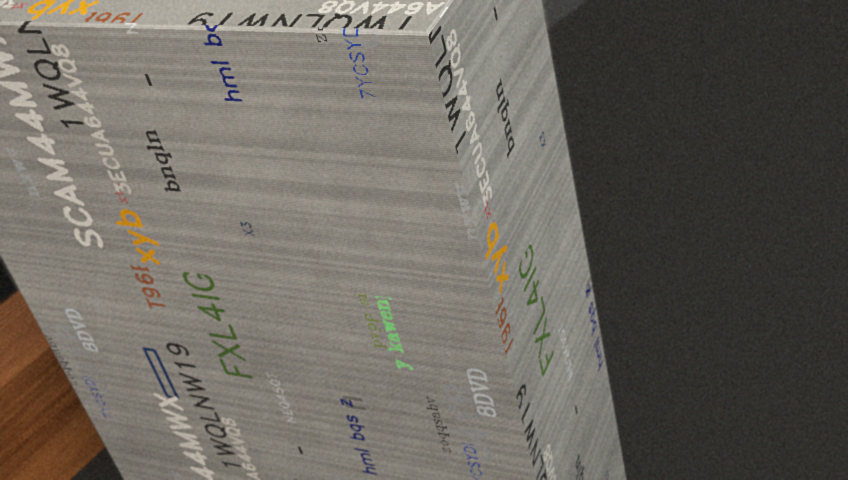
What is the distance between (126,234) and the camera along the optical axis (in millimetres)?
332

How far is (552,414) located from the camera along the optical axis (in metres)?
0.339

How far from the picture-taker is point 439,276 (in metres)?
0.295

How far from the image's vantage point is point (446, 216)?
11.05 inches

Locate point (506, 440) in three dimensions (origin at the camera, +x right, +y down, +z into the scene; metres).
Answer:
(0.021, 0.052, 0.326)

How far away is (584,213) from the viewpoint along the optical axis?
539mm

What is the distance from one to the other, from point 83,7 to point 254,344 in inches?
3.99

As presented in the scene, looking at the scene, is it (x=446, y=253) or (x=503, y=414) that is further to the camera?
(x=503, y=414)

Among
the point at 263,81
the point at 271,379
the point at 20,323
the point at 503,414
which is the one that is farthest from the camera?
the point at 20,323

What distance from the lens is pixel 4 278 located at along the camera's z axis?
1756 millimetres

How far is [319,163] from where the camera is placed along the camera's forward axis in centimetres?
28.6

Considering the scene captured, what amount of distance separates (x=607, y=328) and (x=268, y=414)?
0.547 feet

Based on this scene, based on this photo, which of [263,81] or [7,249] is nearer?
[263,81]

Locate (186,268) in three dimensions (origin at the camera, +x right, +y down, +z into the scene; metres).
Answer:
(-0.062, 0.007, 0.332)

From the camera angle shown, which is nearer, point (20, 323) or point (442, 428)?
point (442, 428)

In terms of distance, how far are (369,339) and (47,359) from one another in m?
0.186

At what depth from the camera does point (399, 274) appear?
30.0 centimetres

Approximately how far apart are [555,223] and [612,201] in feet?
0.721

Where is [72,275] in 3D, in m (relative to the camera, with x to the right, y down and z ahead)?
(-0.099, 0.010, 0.355)

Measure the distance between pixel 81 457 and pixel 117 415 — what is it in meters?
0.097

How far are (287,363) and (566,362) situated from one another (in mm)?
76

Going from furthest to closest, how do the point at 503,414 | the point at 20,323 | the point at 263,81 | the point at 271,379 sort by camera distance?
the point at 20,323, the point at 271,379, the point at 503,414, the point at 263,81

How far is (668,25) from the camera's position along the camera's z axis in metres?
0.643
